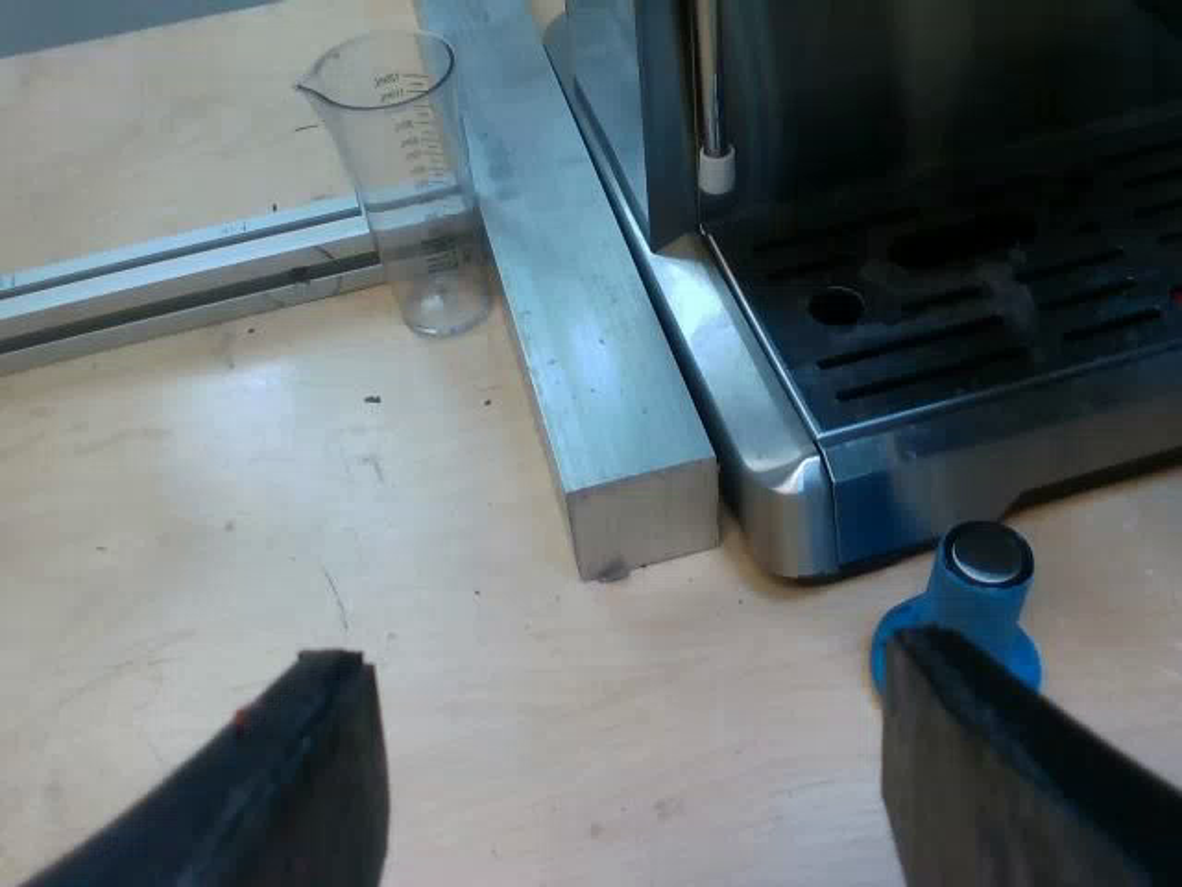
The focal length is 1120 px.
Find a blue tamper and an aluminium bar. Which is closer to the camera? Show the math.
Blue tamper: at (966, 595), depth ≈ 30.3 cm
Aluminium bar: at (584, 352), depth ≈ 39.7 cm
Comparison: 30.3 < 39.7
Answer: blue tamper
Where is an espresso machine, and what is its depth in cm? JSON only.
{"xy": [868, 425], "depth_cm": 35.7}
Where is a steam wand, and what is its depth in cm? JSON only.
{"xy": [710, 111], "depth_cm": 38.3}
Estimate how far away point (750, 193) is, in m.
0.418
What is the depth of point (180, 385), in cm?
48.2
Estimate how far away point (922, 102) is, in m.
0.409
